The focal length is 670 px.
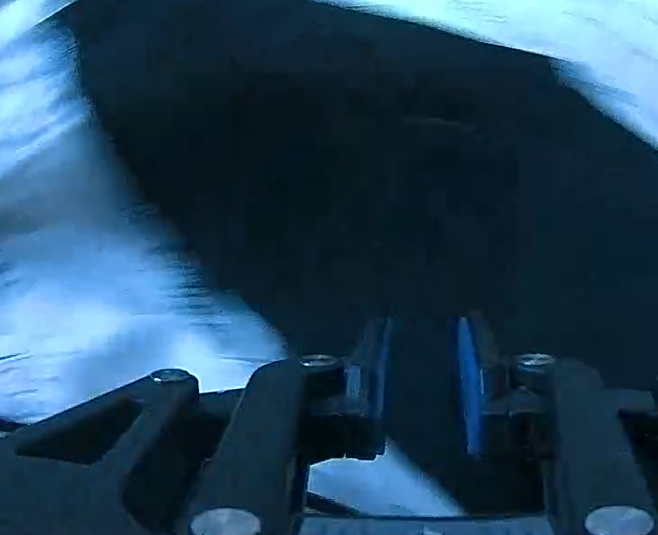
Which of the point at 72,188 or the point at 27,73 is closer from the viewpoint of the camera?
the point at 72,188

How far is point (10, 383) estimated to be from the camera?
0.195 m

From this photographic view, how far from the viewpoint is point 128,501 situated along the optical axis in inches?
2.52

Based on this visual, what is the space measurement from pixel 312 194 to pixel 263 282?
2.13 inches

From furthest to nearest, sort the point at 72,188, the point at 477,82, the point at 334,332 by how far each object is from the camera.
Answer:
1. the point at 477,82
2. the point at 72,188
3. the point at 334,332

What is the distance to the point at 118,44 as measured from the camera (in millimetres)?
382

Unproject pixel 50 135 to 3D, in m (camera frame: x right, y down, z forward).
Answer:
(-0.139, -0.060, 0.304)

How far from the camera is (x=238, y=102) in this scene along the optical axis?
329 mm

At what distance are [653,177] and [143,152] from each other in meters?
0.235

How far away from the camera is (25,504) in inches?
2.39

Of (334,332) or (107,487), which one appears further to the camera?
(334,332)

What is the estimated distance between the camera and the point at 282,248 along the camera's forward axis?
9.86 inches

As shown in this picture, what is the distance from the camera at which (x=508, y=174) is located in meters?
0.280

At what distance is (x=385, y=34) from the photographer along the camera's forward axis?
0.383m

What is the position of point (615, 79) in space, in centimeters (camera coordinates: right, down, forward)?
(17.6, -11.5, 37.3)

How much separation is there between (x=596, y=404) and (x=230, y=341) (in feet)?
0.495

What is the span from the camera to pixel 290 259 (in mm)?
246

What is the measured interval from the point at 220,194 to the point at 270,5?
8.06 inches

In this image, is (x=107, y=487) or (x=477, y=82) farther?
(x=477, y=82)

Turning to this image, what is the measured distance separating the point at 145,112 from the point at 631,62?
30.6cm

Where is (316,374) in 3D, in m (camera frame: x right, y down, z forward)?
(-0.002, 0.015, 0.096)

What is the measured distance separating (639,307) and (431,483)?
0.112 m

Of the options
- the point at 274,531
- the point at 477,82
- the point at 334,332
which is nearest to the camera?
the point at 274,531
